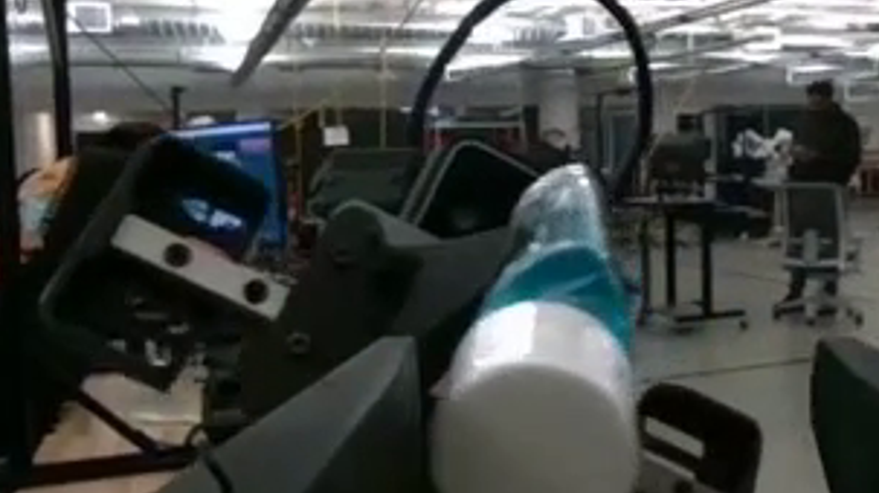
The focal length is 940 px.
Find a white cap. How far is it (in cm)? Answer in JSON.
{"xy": [538, 404], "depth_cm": 9.7}
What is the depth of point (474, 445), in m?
0.10
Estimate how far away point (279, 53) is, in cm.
550.2
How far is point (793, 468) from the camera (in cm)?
400.5
